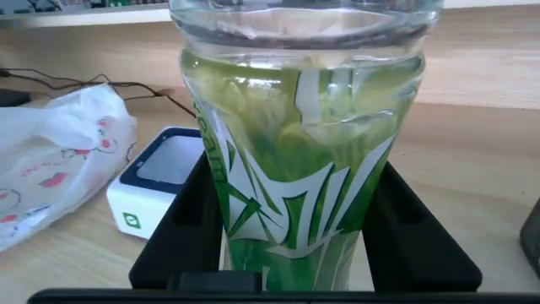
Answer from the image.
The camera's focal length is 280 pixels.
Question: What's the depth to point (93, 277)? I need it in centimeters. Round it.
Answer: 27 centimeters

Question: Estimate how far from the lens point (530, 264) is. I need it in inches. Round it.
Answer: 9 inches

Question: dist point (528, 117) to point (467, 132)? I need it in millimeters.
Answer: 102 millimeters

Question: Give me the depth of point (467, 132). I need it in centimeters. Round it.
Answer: 39 centimeters

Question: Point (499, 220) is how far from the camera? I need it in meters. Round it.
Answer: 0.27 meters

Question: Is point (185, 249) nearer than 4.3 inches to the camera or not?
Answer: Yep

